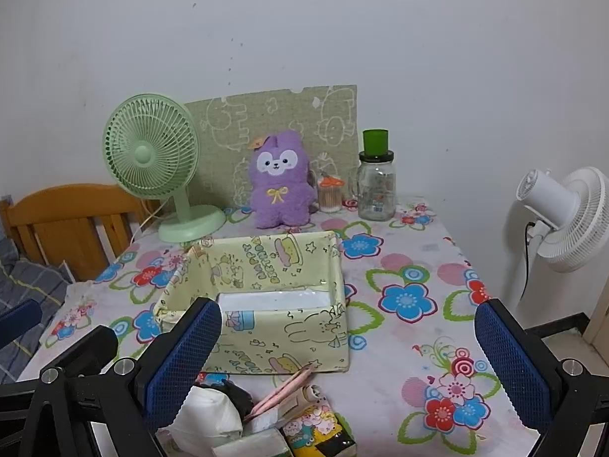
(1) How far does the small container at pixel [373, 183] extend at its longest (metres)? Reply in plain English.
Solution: The true length of the small container at pixel [373, 183], not its pixel size, is 0.187 metres.
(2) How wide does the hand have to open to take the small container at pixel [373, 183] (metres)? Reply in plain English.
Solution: The width across the small container at pixel [373, 183] works out to 0.089 metres.
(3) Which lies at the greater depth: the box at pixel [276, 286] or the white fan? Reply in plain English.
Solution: For the box at pixel [276, 286] versus the white fan, the deeper object is the white fan.
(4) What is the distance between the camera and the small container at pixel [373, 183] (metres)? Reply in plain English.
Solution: The depth of the small container at pixel [373, 183] is 0.620 metres.
